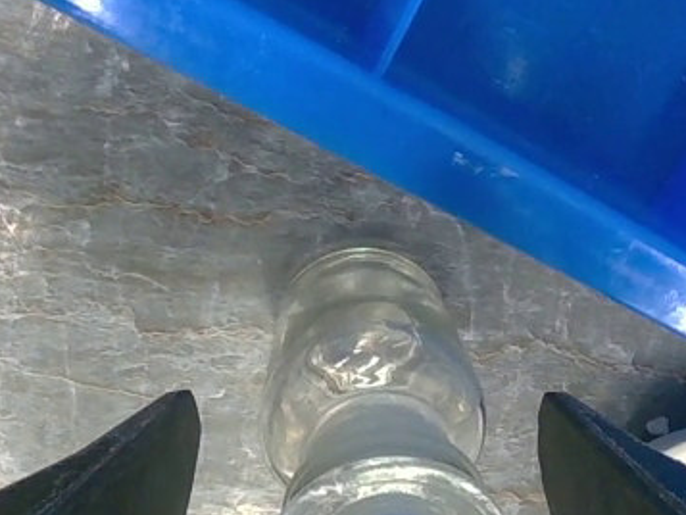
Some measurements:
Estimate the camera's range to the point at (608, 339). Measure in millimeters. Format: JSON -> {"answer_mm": 202}
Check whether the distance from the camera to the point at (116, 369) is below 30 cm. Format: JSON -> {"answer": true}
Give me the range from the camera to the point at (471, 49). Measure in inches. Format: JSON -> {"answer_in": 6.7}
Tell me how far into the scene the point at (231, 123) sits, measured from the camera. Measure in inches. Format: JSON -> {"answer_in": 7.1}
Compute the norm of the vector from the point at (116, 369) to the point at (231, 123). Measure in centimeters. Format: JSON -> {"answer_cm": 7.2}
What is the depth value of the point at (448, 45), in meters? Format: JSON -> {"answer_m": 0.171}
